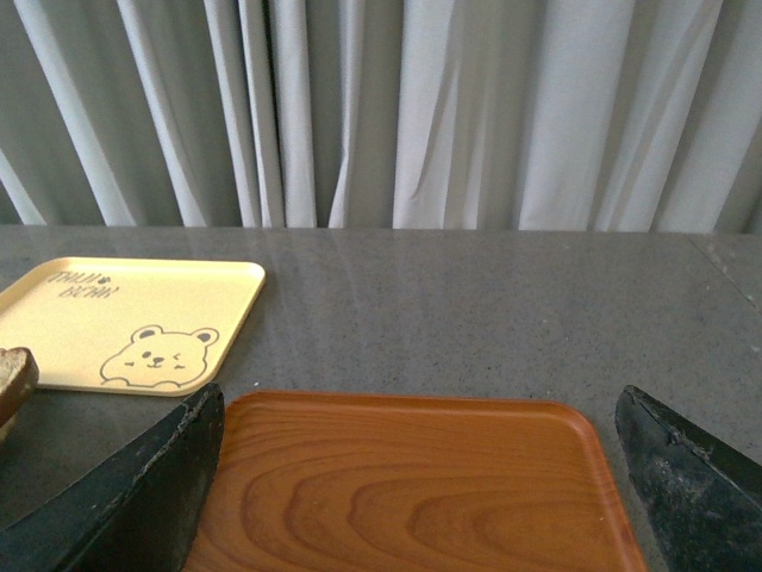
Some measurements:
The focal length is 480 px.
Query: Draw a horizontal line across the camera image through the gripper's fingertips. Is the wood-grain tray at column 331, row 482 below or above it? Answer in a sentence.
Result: In the camera image, the wood-grain tray at column 331, row 482 is below the gripper's fingertips.
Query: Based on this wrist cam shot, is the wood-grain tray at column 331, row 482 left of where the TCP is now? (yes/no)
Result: Yes.
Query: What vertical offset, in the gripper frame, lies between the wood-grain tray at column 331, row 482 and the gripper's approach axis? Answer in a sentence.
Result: In the gripper frame, the vertical correction needed to align with the wood-grain tray at column 331, row 482 is 0.227 m down.
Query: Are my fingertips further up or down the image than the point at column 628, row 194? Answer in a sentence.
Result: In the image, the fingertips appear further down.
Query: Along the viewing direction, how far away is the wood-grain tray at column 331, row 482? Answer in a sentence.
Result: The camera's distance to the wood-grain tray at column 331, row 482 comes out to 0.349 m.
